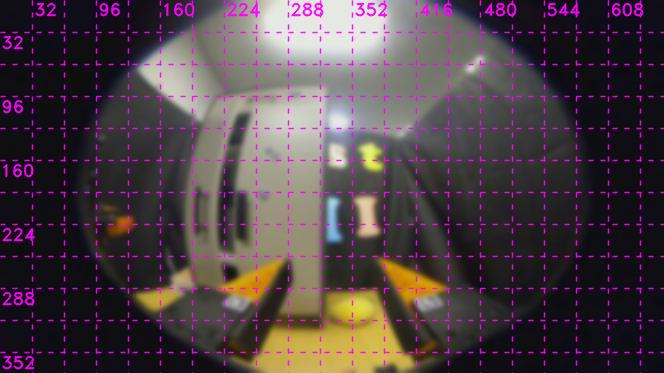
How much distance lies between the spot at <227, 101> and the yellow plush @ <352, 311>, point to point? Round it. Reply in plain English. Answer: I get 1.13 m.
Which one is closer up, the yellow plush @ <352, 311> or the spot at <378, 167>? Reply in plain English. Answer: The yellow plush @ <352, 311> is the nearer one.
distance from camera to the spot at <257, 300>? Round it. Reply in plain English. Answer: 0.07 m or so.
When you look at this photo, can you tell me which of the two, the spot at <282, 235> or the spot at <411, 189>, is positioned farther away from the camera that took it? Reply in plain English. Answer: The more distant is the spot at <411, 189>.
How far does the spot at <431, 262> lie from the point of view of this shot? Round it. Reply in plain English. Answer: About 0.80 m from the camera.
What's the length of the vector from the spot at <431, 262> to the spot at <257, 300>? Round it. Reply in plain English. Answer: Approximately 1.08 m.
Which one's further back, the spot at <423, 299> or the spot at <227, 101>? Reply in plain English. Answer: The spot at <227, 101> is the farther one.
